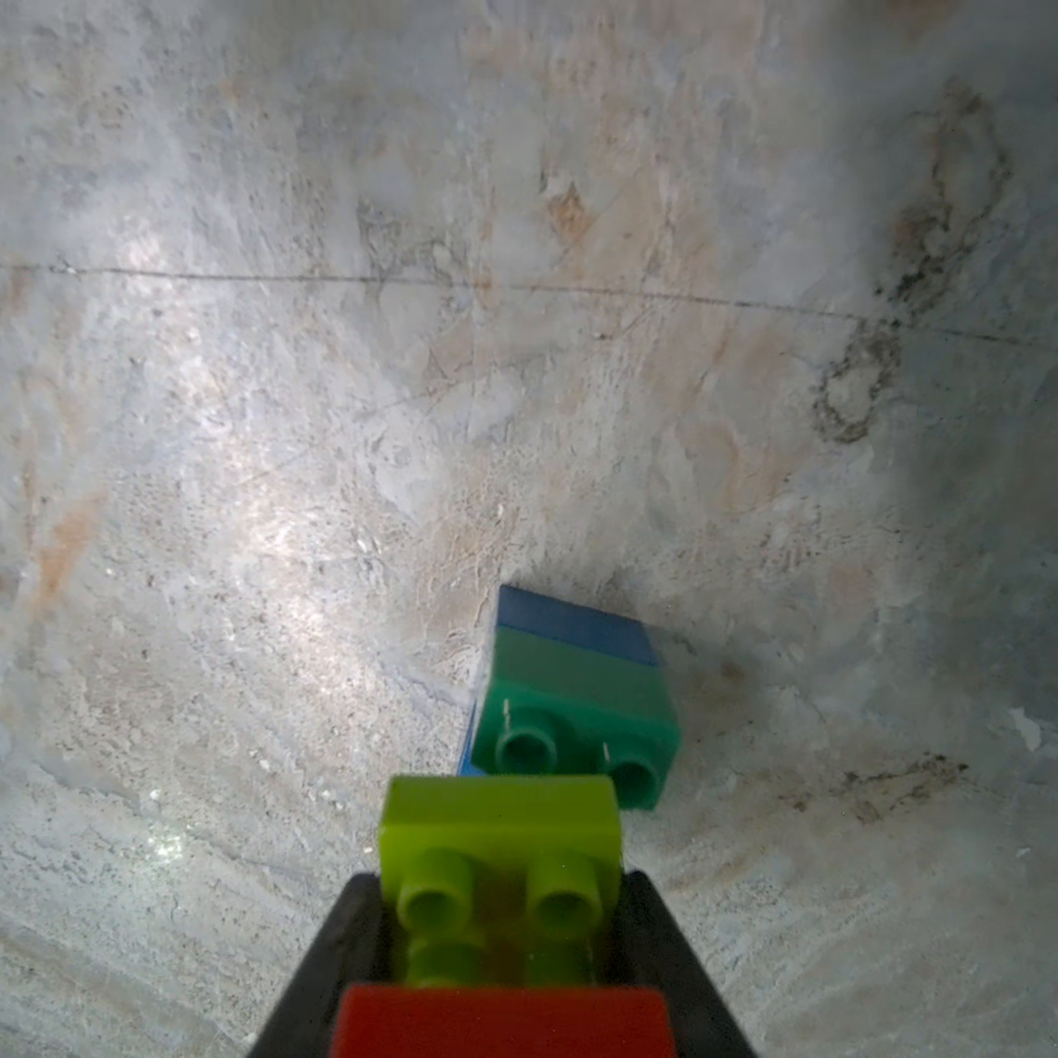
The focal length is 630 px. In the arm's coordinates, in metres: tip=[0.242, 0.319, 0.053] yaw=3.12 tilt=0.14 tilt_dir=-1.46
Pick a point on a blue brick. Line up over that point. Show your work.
Blue brick: at (577, 623)
Where the gripper would land: (485, 908)
Offset right in the image ≈ 0.017 m
Offset up in the image ≈ 0.025 m
Image right, in the arm's axes = (cos(yaw), sin(yaw)) = (cos(3.12), sin(3.12)) = (-1.000, 0.022)
Image up, in the arm's axes = (-sin(yaw), cos(yaw)) = (-0.022, -1.000)
Move = offset right * image right + offset up * image up = 0.017 * (-1.000, 0.022) + 0.025 * (-0.022, -1.000) = (-0.018, -0.025) m
New position = tip + move = (0.242, 0.319) + (-0.018, -0.025) = (0.224, 0.294) m
Length of the move = sqrt((-0.018)^2 + (-0.025)^2) = 0.031 m
Lined up already (within 0.02 m)? 0.031 >= 0.02, so no
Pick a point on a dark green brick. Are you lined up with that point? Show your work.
Dark green brick: at (577, 710)
Where the gripper would land: (485, 908)
Offset right in the image ≈ 0.015 m
Offset up in the image ≈ 0.021 m
Image right, in the arm's axes = (cos(yaw), sin(yaw)) = (cos(3.12), sin(3.12)) = (-1.000, 0.022)
Image up, in the arm's axes = (-sin(yaw), cos(yaw)) = (-0.022, -1.000)
Move = offset right * image right + offset up * image up = 0.015 * (-1.000, 0.022) + 0.021 * (-0.022, -1.000) = (-0.015, -0.021) m
New position = tip + move = (0.242, 0.319) + (-0.015, -0.021) = (0.227, 0.298) m
Length of the move = sqrt((-0.015)^2 + (-0.021)^2) = 0.026 m
Lined up (within 0.02 m)? 0.026 >= 0.02, so no
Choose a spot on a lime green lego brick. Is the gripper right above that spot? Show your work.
Lime green lego brick: at (500, 821)
Where the gripper would land: (485, 908)
Offset right in the image ≈ 0.002 m
Offset up in the image ≈ 0.023 m
Image right, in the arm's axes = (cos(yaw), sin(yaw)) = (cos(3.12), sin(3.12)) = (-1.000, 0.022)
Image up, in the arm's axes = (-sin(yaw), cos(yaw)) = (-0.022, -1.000)
Move = offset right * image right + offset up * image up = 0.002 * (-1.000, 0.022) + 0.023 * (-0.022, -1.000) = (-0.003, -0.023) m
New position = tip + move = (0.242, 0.319) + (-0.003, -0.023) = (0.239, 0.296) m
Length of the move = sqrt((-0.003)^2 + (-0.023)^2) = 0.023 m
Lined up (within 0.02 m)? 0.023 >= 0.02, so no
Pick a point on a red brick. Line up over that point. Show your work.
Red brick: at (500, 1051)
Where the gripper would land: (485, 908)
Offset right in the image ≈ 0.002 m
Offset up in the image ≈ 0.022 m (measured in the arm's xy plane; from this camera angle, the point appears below the landing spot)
Image right, in the arm's axes = (cos(yaw), sin(yaw)) = (cos(3.12), sin(3.12)) = (-1.000, 0.022)
Image up, in the arm's axes = (-sin(yaw), cos(yaw)) = (-0.022, -1.000)
Move = offset right * image right + offset up * image up = 0.002 * (-1.000, 0.022) + 0.022 * (-0.022, -1.000) = (-0.002, -0.022) m
New position = tip + move = (0.242, 0.319) + (-0.002, -0.022) = (0.240, 0.297) m
Length of the move = sqrt((-0.002)^2 + (-0.022)^2) = 0.022 m
Lined up already (within 0.02 m)? 0.022 >= 0.02, so no
